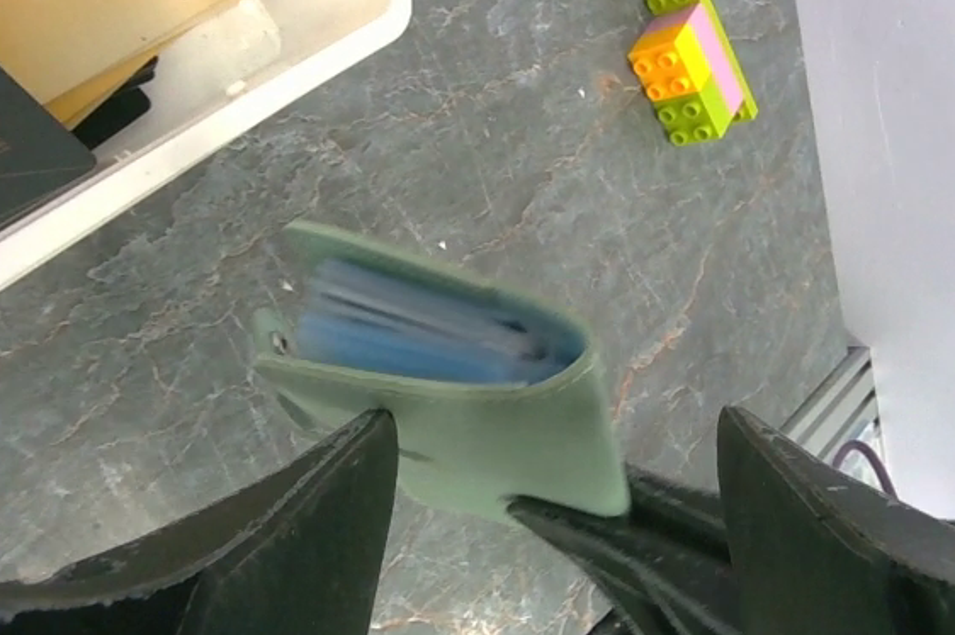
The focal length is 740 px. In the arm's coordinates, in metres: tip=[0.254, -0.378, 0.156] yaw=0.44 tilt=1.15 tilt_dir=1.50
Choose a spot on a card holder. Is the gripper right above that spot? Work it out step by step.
Card holder: at (500, 442)
Going straight down, the gripper lands at: (480, 420)
Error right in the picture ≈ 0.003 m
Error up in the picture ≈ -0.005 m
Picture right, in the arm's axes = (cos(yaw), sin(yaw)) = (cos(0.44), sin(0.44)) = (0.905, 0.426)
Picture up, in the arm's axes = (-sin(yaw), cos(yaw)) = (-0.426, 0.905)
Move = error right × picture right + error up × picture up = 0.003 × (0.905, 0.426) + (-0.005) × (-0.426, 0.905) = (0.005, -0.003) m
Goal = tip + move = (0.254, -0.378) + (0.005, -0.003) = (0.259, -0.381) m
Distance to move = √(0.005² + (-0.003)²) = 0.006 m
Lined up (within 0.02 m)? 0.006 < 0.02, so yes
